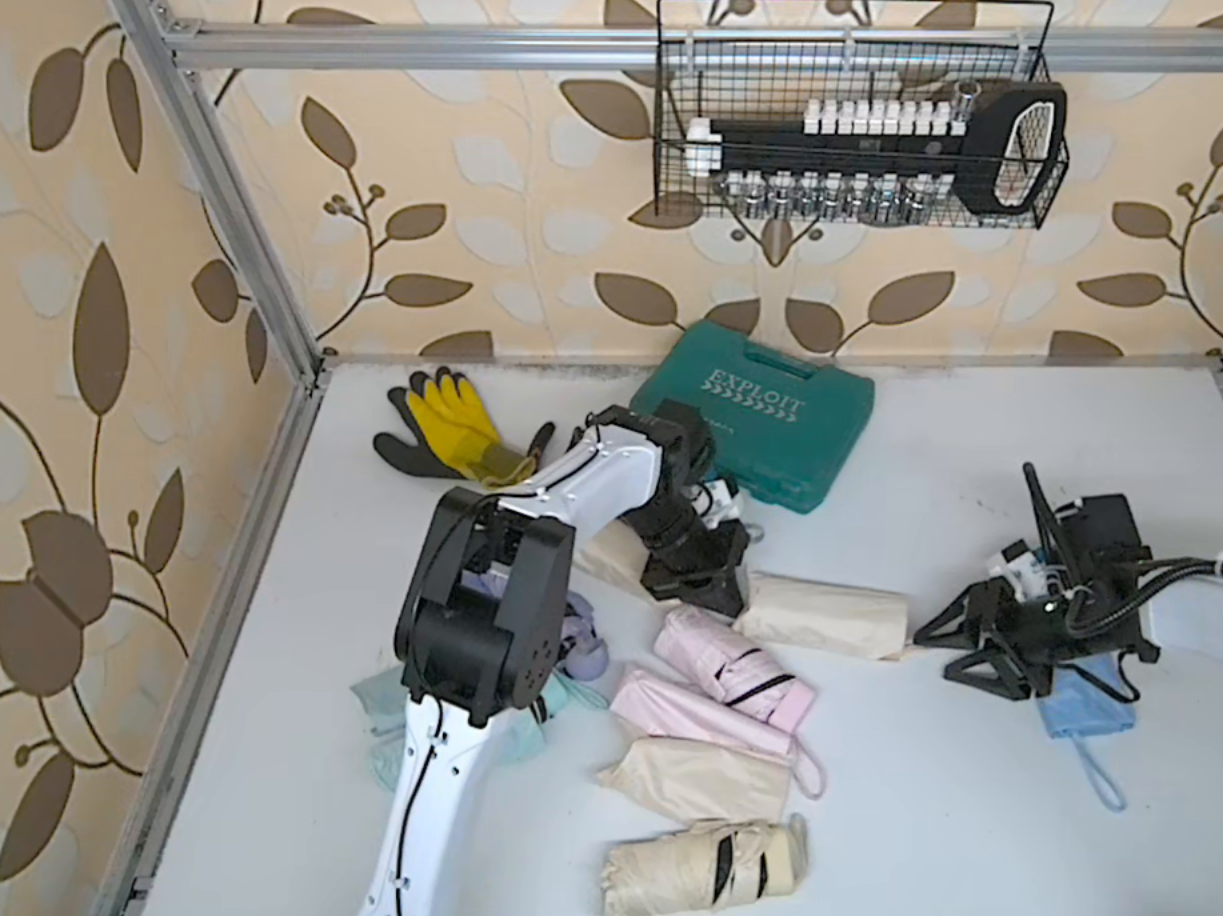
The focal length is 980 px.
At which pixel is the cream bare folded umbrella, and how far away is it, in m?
(707, 863), 0.805 m
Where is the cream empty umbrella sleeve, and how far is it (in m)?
(700, 772), 0.882 m
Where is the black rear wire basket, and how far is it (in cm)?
(808, 111), 82.5 cm
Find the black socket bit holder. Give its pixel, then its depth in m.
(1006, 147), 0.852 m
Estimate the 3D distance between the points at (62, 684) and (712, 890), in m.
0.575
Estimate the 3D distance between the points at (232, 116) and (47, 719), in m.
0.605
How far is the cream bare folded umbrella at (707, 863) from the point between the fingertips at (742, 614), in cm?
26.8
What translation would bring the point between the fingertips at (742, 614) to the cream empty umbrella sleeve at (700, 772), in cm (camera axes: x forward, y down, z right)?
-12.6, 12.3, -4.1
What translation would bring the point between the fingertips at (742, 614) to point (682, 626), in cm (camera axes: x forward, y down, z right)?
-6.1, 0.2, -6.0
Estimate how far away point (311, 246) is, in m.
1.136
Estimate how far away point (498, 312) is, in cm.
120.7
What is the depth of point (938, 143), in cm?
85.7
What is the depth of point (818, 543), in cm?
107.4
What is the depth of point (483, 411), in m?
1.178
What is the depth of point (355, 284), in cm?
118.7
